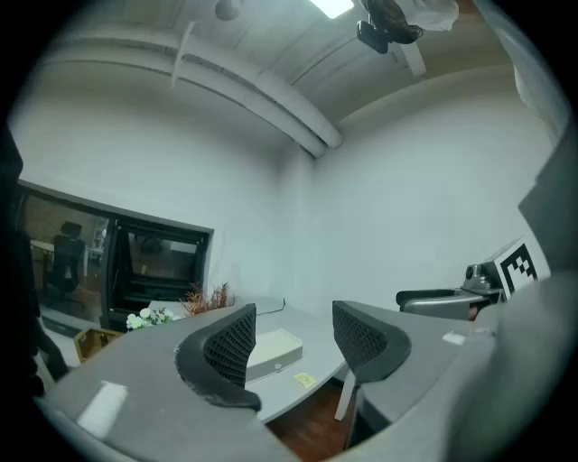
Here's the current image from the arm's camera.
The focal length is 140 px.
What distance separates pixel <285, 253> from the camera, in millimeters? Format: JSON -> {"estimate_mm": 1236}
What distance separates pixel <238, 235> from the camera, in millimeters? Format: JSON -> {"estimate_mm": 1193}
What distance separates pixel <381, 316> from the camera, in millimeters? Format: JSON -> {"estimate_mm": 67}
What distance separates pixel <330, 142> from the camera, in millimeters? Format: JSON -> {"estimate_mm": 1204}
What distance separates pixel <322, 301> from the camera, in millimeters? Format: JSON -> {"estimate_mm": 1075}
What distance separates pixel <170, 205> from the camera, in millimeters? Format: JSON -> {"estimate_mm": 840}
